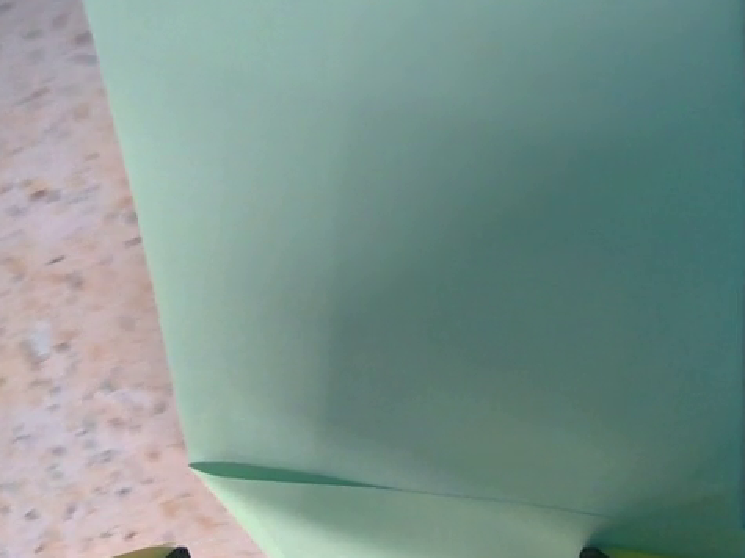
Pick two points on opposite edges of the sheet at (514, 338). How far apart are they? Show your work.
Physical size ≈ 9.5 cm
Edges: (166, 347), (742, 333)
Size in the image = √((742 − 166)² + (347 − 333)²) = 576 px
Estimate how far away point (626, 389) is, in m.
0.085
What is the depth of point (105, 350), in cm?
12.3
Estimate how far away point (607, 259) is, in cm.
8.3
